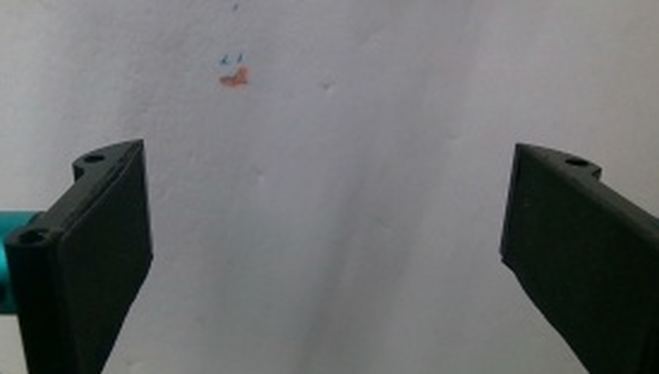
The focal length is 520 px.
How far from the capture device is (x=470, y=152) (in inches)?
6.74

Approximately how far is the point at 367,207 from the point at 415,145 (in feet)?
0.084

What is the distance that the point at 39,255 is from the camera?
6.4 cm

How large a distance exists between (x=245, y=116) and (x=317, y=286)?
0.064 m

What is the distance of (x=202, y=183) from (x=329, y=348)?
75mm

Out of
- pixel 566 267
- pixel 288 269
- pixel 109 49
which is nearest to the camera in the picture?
pixel 566 267

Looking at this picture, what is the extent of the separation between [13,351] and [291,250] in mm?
116

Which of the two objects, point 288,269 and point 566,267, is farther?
point 288,269

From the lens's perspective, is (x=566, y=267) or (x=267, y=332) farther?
(x=267, y=332)

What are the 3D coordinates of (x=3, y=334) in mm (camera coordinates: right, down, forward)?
(-123, 56, 189)

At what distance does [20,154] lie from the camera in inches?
6.67

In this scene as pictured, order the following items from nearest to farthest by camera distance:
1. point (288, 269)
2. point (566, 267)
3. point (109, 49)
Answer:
point (566, 267)
point (109, 49)
point (288, 269)

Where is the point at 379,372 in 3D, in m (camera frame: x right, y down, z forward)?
(0.017, 0.066, 0.194)

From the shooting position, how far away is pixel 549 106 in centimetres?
16.8

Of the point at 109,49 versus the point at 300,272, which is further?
the point at 300,272

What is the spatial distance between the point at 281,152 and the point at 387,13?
55 millimetres

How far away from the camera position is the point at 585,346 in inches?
3.38

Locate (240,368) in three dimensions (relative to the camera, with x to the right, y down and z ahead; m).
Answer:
(-0.033, 0.066, 0.193)

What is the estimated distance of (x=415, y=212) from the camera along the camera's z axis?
6.95 inches

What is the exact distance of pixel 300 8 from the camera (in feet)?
0.517

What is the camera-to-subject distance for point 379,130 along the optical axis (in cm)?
16.9

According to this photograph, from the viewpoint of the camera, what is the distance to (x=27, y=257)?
0.210 ft

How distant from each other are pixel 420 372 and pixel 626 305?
0.415ft
